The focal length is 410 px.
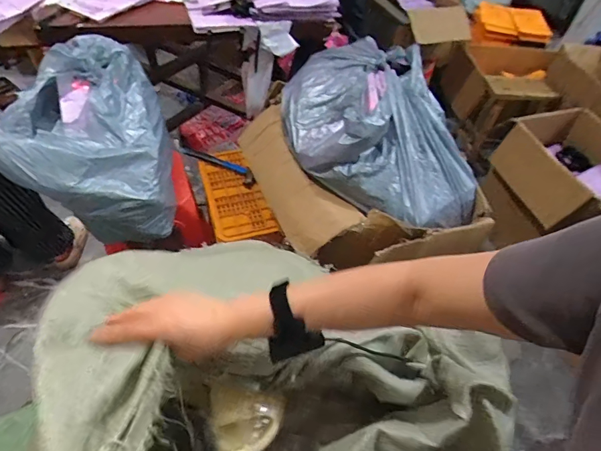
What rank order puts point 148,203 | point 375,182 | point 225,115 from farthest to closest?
point 225,115 > point 375,182 > point 148,203

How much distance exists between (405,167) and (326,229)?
0.31 m

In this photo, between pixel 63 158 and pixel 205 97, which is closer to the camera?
pixel 63 158

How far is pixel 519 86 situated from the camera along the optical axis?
202.3 centimetres

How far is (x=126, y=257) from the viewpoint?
599mm

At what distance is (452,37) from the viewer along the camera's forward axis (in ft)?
7.64

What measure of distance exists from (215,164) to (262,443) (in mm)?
1188

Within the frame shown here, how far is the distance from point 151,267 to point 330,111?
82.7 centimetres

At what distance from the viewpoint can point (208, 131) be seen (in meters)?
2.27

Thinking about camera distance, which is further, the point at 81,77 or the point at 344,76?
the point at 344,76

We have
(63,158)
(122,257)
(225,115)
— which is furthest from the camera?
(225,115)

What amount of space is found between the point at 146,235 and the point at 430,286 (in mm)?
960

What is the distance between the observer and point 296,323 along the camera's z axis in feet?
1.52

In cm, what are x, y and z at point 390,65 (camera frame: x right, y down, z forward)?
(29.4, -52.3, 132.8)

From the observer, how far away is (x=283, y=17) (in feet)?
4.62

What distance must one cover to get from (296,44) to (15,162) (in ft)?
3.19

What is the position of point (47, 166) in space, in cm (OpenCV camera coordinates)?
(-59.0, -13.6, 94.6)

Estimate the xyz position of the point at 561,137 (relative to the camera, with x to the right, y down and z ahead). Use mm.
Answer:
(1162, -391, 1807)

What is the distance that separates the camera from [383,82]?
4.290 ft

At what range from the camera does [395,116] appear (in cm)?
122.2

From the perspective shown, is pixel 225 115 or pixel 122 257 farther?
pixel 225 115

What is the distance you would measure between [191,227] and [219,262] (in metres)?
0.76

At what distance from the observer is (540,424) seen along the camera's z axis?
4.723 ft
